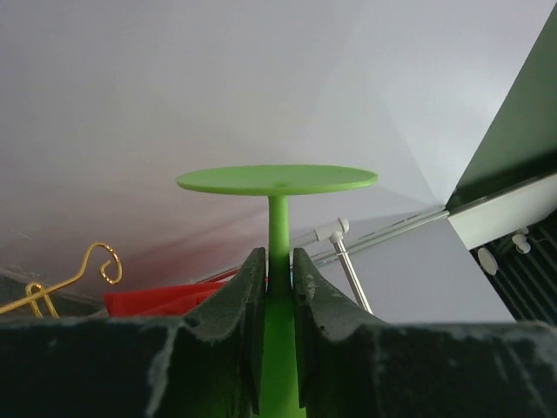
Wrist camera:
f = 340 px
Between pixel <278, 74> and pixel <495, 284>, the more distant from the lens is pixel <495, 284>.
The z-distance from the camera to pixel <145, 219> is 56 cm.
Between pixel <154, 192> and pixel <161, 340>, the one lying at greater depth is pixel <154, 192>.
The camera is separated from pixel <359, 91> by 49 cm.
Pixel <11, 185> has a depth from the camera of 42 cm.
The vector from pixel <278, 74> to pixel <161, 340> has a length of 43 cm.
